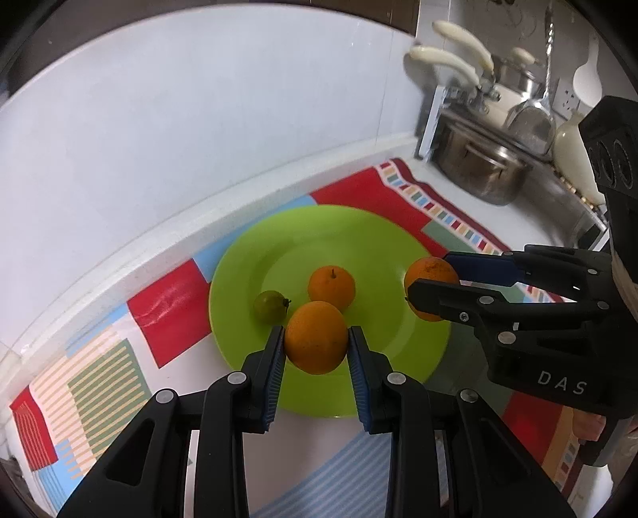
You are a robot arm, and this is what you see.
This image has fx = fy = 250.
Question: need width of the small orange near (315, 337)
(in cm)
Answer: I'd estimate 2.9 cm.

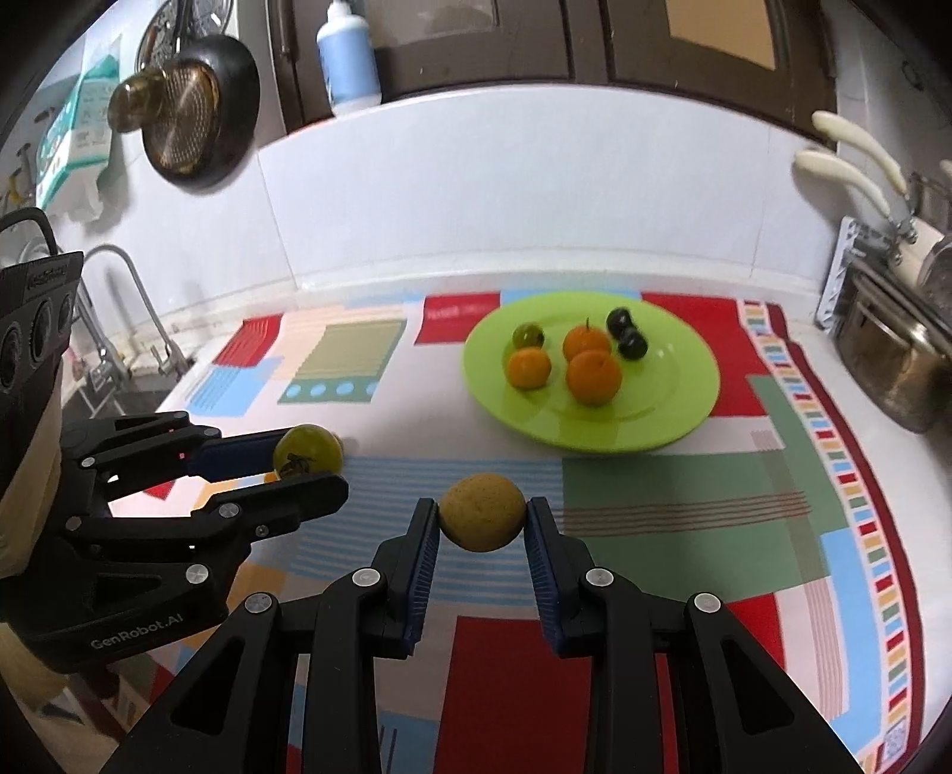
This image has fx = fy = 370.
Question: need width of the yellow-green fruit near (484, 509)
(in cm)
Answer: I'd estimate 2.6 cm.

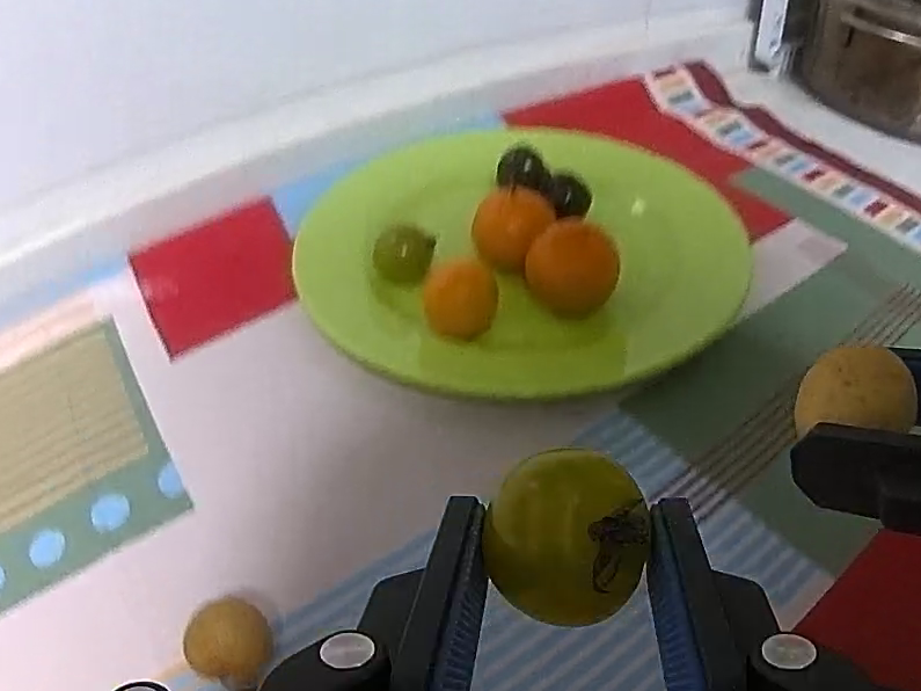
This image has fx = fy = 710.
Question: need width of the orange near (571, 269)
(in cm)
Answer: I'd estimate 3.9 cm.

